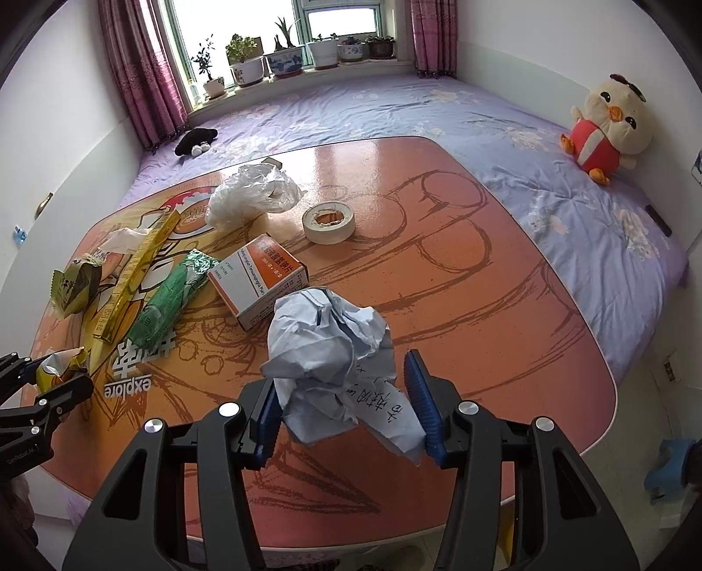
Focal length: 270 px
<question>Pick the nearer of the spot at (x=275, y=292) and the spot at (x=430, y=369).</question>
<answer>The spot at (x=430, y=369)</answer>
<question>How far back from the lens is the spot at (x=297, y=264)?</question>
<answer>15.9 centimeters</answer>
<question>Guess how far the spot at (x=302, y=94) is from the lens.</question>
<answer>128.2 centimeters</answer>
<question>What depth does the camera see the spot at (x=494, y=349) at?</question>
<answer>13.1 centimeters</answer>
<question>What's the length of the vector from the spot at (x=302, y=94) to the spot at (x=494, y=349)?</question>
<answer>169.0 centimeters</answer>
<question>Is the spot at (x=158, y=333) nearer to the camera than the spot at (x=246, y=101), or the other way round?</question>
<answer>The spot at (x=158, y=333)</answer>
